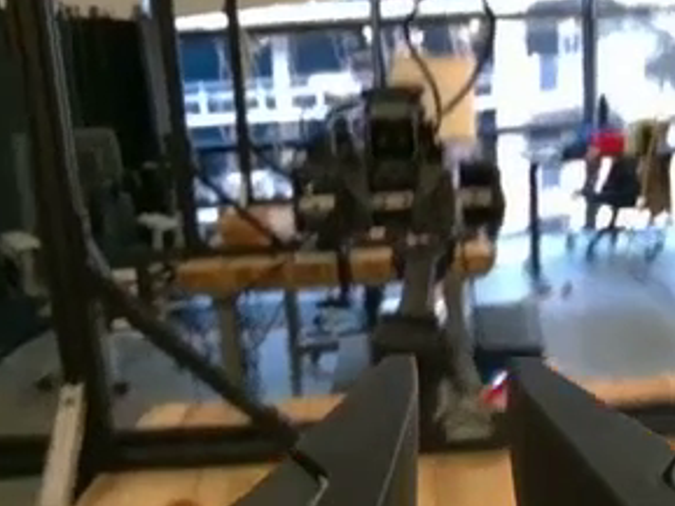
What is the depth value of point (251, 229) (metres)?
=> 2.02 m
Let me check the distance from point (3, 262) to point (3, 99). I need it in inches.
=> 94 in
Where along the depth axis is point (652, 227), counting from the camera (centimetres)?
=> 455 cm
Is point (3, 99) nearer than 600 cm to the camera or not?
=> Yes
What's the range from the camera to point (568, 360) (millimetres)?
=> 3325 mm
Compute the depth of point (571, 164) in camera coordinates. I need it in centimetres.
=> 456 cm
